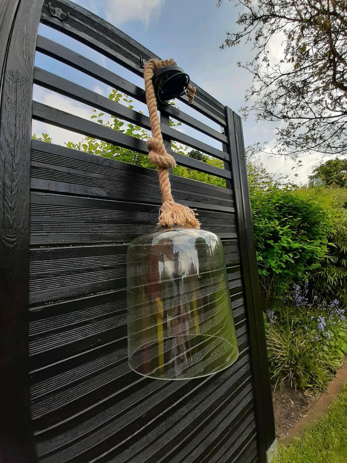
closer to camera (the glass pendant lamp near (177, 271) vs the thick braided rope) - the glass pendant lamp
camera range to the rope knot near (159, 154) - 68.8 cm
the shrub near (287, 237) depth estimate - 219.4 cm
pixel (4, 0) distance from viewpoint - 58.7 cm
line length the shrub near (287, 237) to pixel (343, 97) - 196.4 cm
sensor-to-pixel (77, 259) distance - 67.0 cm
